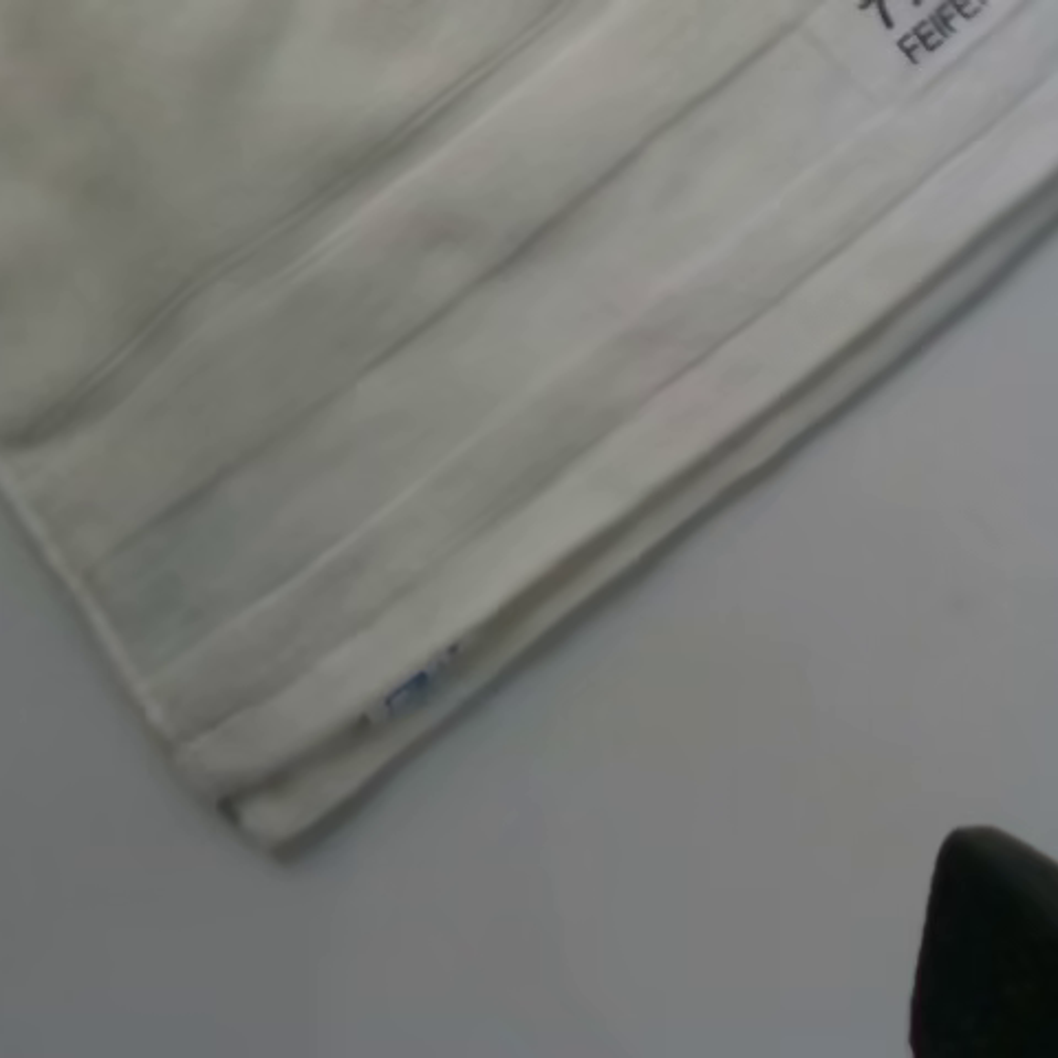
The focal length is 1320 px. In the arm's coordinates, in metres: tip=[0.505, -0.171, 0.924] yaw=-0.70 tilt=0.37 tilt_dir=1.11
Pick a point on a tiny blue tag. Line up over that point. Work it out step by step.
Tiny blue tag: at (406, 697)
Spot straight below the gripper: (446, 632)
Error right in the picture ≈ -0.010 m
Error up in the picture ≈ -0.016 m
Picture right, in the arm's axes = (cos(yaw), sin(yaw)) = (cos(-0.70), sin(-0.70)) = (0.765, -0.644)
Picture up, in the arm's axes = (-sin(yaw), cos(yaw)) = (0.644, 0.765)
Move = error right × picture right + error up × picture up = -0.010 × (0.765, -0.644) + (-0.016) × (0.644, 0.765) = (-0.018, -0.006) m
New position = tip + move = (0.505, -0.171) + (-0.018, -0.006) = (0.487, -0.177) m
Length of the move = √((-0.018)² + (-0.006)²) = 0.019 m
Lined up to begin with (within 0.02 m)? 0.019 < 0.02, so yes
